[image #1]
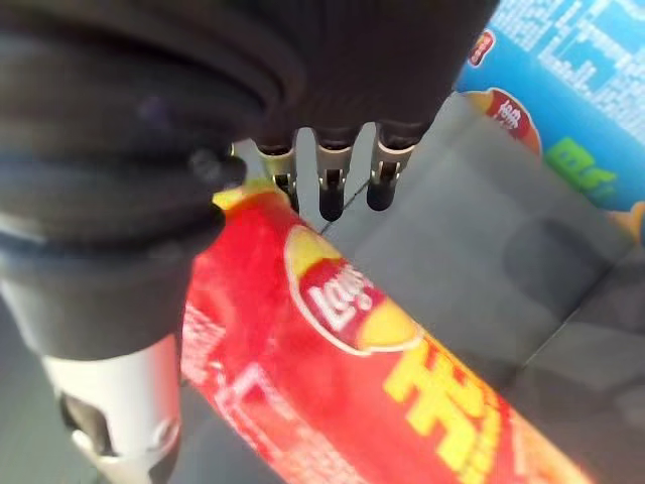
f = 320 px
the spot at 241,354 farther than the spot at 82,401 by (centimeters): 3
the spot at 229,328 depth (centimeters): 10
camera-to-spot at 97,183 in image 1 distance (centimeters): 5
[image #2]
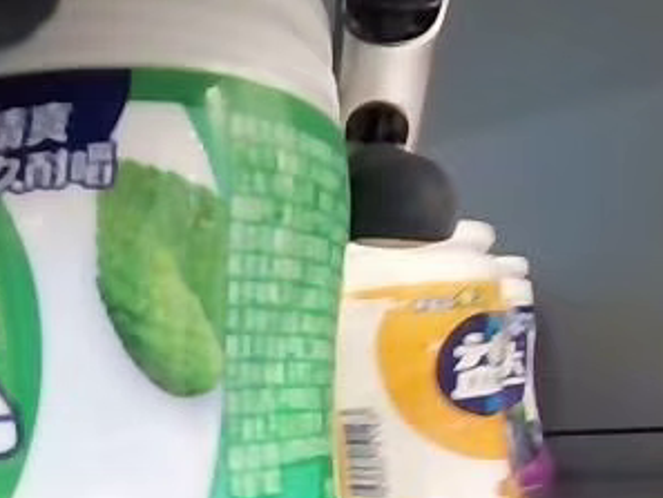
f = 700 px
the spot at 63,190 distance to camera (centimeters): 6
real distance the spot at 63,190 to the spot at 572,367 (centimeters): 28
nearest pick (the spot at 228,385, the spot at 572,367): spot at 228,385
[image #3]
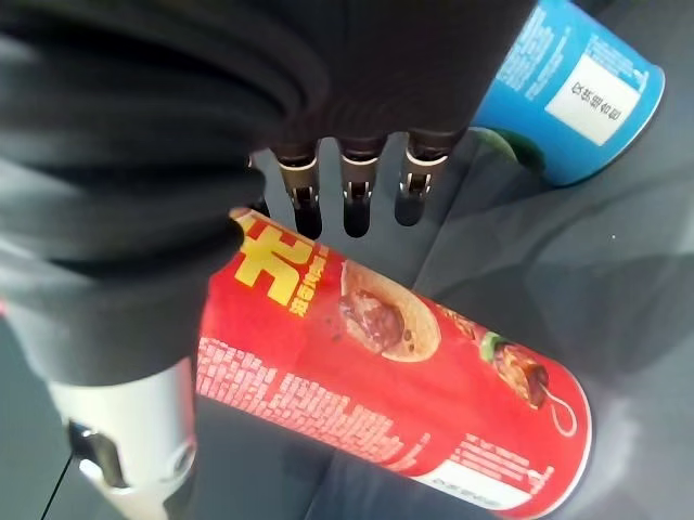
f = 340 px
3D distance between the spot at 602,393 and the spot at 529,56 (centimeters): 15
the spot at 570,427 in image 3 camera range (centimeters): 12
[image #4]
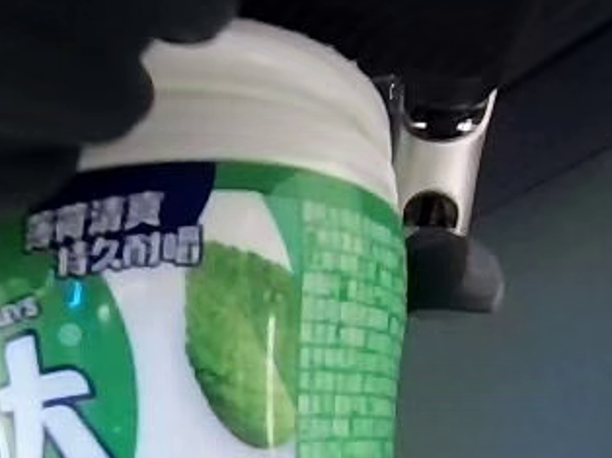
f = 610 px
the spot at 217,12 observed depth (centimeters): 7
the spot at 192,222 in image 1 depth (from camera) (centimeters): 6
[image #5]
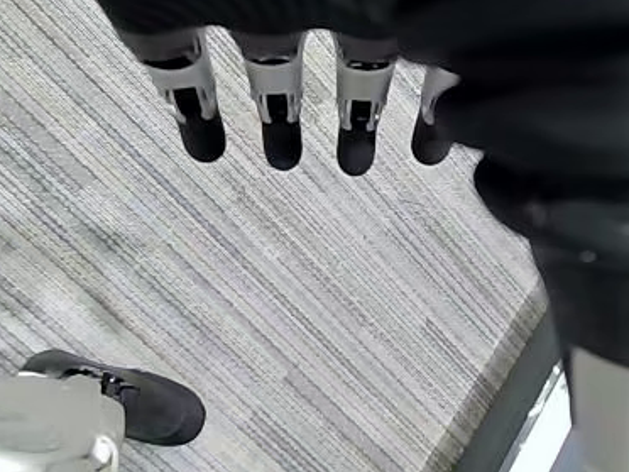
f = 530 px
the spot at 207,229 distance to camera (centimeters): 64
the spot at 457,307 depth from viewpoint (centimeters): 75
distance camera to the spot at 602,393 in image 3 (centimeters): 12
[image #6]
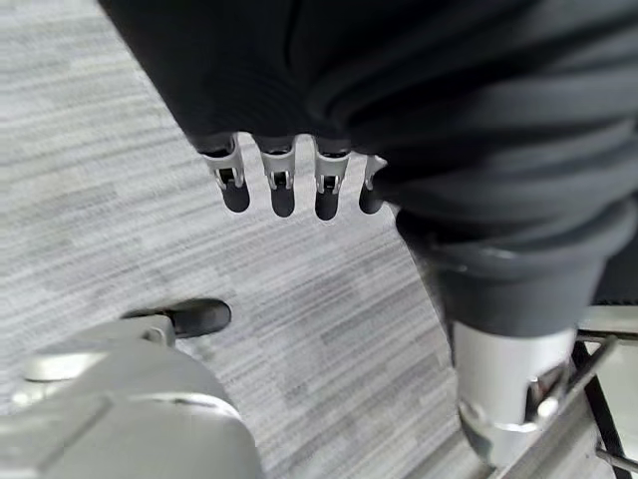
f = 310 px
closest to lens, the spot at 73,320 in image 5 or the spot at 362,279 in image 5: spot at 73,320 in image 5
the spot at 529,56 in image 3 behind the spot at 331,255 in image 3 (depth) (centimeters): 4
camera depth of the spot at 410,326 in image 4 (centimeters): 40
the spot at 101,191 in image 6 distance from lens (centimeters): 56
